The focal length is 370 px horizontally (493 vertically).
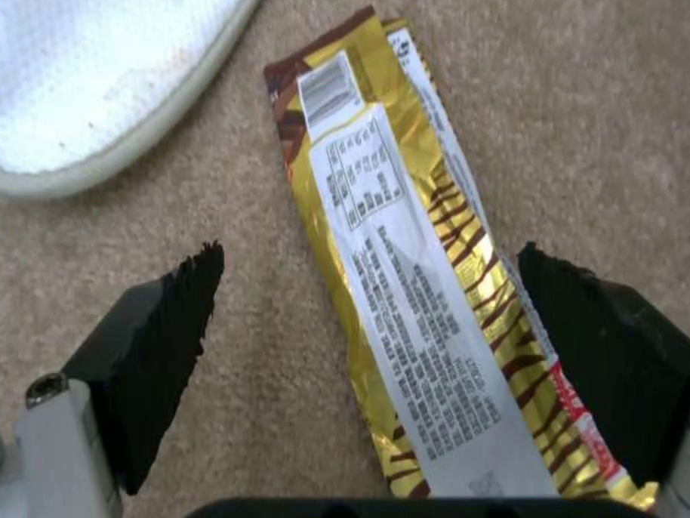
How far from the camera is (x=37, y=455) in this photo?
0.188 ft

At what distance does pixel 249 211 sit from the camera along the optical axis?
6.41 inches

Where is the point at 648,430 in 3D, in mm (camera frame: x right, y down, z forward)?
(64, 27, 77)

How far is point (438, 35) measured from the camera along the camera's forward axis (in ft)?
0.606

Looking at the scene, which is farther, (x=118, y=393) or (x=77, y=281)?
(x=77, y=281)

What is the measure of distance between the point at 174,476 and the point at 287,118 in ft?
0.383

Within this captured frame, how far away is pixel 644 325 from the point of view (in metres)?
0.080

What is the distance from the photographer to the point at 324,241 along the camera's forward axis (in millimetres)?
141

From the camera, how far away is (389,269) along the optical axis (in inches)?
5.21

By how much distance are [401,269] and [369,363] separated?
0.027 metres

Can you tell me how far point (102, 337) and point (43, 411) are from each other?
0.69 inches

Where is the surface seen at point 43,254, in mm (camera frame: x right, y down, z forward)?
(-137, -1, 165)

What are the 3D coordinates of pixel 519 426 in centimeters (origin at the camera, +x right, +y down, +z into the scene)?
(5.5, 4.0, 11.5)

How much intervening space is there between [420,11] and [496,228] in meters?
0.098

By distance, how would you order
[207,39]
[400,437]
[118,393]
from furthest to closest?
[207,39], [400,437], [118,393]

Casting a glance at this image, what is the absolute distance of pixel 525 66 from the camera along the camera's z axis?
0.176m

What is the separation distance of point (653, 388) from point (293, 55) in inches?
6.55

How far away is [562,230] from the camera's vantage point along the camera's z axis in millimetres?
151

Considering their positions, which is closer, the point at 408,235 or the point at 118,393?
the point at 118,393

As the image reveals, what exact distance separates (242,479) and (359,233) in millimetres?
79

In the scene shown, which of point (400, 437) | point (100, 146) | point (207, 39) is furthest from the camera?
point (207, 39)

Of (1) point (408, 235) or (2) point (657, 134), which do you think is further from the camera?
(2) point (657, 134)

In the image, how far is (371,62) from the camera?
163 millimetres
